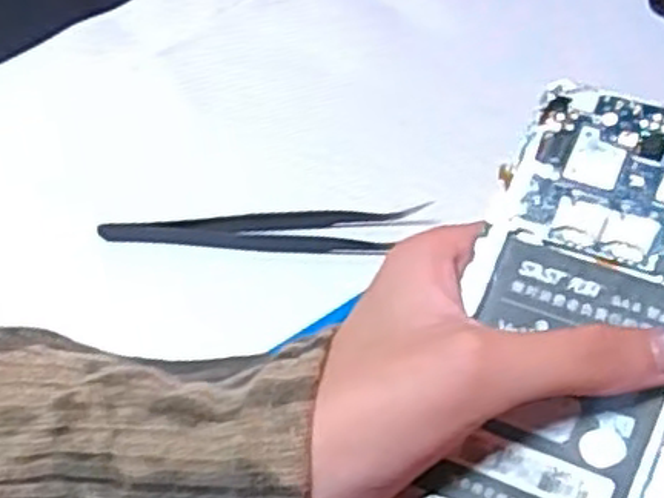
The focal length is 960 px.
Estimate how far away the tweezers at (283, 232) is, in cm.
33.8
